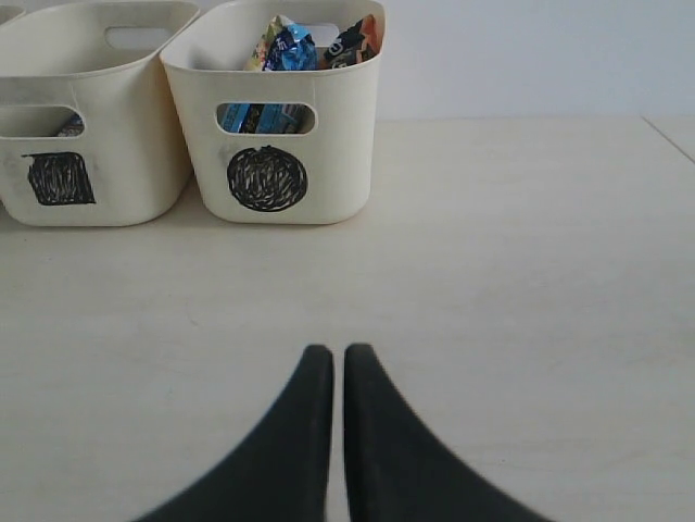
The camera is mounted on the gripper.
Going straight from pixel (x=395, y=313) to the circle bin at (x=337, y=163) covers 135 millimetres.
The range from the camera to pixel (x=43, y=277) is 427 millimetres.
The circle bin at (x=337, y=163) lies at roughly 440 millimetres from the camera.
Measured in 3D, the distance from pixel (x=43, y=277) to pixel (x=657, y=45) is 673 millimetres.
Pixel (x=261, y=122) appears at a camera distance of 474 millimetres.
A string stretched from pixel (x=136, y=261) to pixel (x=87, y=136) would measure 105 millimetres.
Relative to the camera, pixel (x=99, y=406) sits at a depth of 325 millimetres.
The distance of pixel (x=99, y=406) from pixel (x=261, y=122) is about 263 millimetres.
